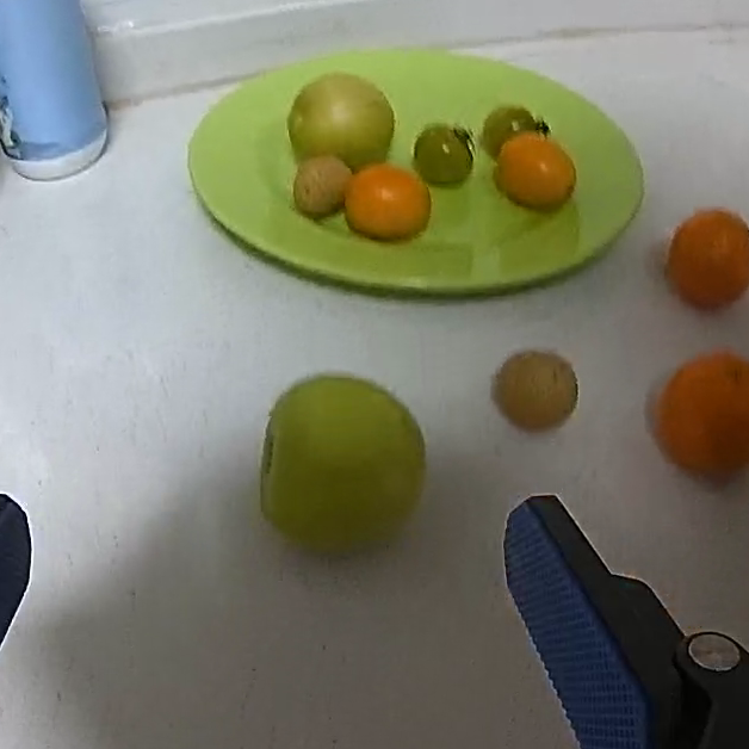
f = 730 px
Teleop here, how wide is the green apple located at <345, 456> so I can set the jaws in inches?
Something like 1.7 inches.
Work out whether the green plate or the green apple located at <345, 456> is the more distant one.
Probably the green plate.
